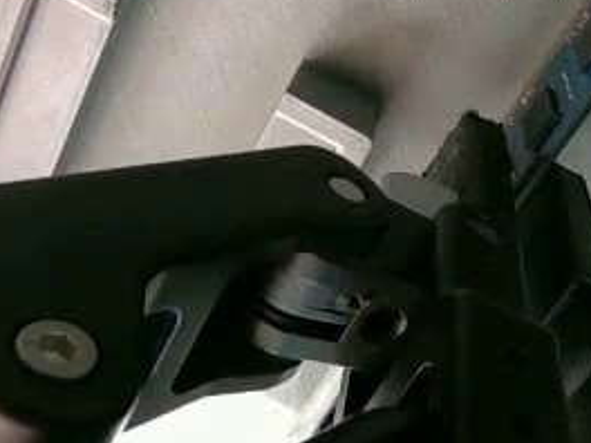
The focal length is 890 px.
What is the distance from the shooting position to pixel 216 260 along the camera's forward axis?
100mm

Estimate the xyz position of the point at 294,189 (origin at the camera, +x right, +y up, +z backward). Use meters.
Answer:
(0.000, 0.004, -0.113)

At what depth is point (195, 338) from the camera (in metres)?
0.106

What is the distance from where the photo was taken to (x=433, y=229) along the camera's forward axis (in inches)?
4.77

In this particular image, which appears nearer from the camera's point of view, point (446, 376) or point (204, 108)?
point (446, 376)

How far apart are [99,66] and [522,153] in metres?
0.077

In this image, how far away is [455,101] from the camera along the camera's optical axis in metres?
0.160

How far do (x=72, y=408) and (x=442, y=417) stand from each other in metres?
0.033

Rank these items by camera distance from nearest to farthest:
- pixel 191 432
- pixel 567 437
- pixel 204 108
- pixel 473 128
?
pixel 567 437 → pixel 473 128 → pixel 204 108 → pixel 191 432

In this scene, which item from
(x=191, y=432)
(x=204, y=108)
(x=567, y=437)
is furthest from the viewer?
(x=191, y=432)

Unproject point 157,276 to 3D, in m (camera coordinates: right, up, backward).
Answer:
(-0.014, -0.006, -0.093)

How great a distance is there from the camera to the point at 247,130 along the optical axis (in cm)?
17.0

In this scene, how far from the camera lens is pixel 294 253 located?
0.108 meters

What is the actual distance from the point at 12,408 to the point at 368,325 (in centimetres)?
5.2

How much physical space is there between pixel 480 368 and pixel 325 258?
28 millimetres

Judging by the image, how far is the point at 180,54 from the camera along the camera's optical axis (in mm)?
165

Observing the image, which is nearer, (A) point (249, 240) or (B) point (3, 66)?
(A) point (249, 240)

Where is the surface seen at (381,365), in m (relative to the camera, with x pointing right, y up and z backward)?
(0.011, -0.018, -0.112)

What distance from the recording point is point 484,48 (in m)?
0.154

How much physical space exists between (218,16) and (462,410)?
0.100m

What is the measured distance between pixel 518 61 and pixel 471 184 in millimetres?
33

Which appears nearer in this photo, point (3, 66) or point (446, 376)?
point (446, 376)

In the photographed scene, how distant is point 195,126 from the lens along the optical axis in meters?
0.172
